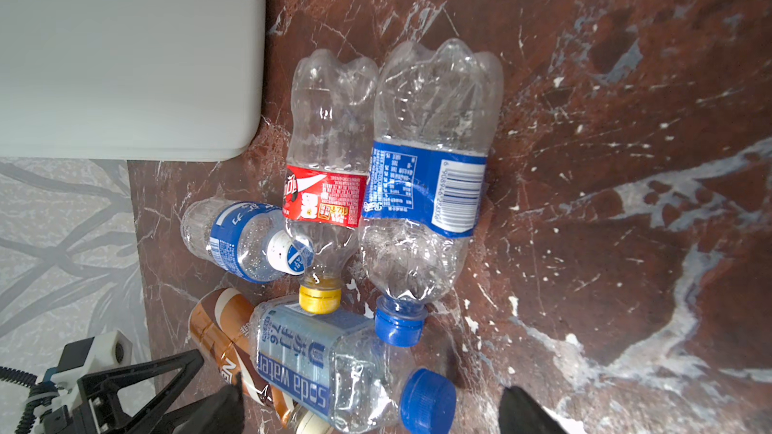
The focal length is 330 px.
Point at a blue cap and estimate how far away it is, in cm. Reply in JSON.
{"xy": [428, 397], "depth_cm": 17.1}
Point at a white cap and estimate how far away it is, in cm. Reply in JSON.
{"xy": [280, 247], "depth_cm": 24.2}
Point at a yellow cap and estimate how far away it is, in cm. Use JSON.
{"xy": [319, 301], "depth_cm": 22.3}
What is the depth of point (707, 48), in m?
0.126
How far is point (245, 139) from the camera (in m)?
0.322
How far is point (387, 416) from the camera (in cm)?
18.4
